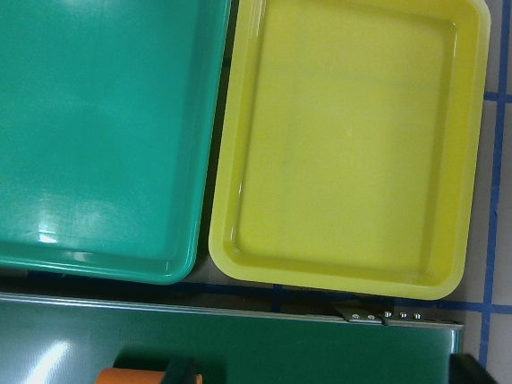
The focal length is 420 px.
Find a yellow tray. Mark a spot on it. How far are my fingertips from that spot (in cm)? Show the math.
Where the fingertips would meet: pixel (318, 364), depth ≈ 16.0 cm
Yellow tray: pixel (349, 147), depth ≈ 44.8 cm
Ahead = object depth - fingertip depth = 44.8 - 16.0 = 28.8 cm
Right of the fingertips ≈ 5.4 cm
Down from the fingertips ≈ -13.0 cm
Distance = √(ahead² + right² + down²) = √(28.8² + 5.4² + (-13.0)²) = 32.1 cm
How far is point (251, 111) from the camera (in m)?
0.434
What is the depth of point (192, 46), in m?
0.429
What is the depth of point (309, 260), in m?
0.441
